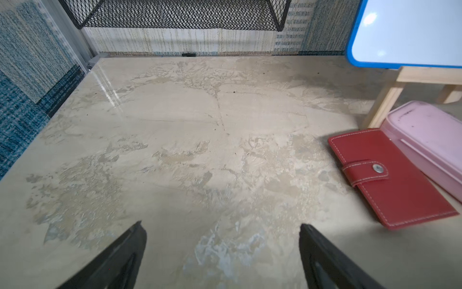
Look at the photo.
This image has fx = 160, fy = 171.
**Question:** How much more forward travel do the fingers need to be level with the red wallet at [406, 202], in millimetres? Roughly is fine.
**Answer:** approximately 55 mm

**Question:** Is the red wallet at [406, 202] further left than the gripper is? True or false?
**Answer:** false

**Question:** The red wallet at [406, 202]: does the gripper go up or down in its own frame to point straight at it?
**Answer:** down

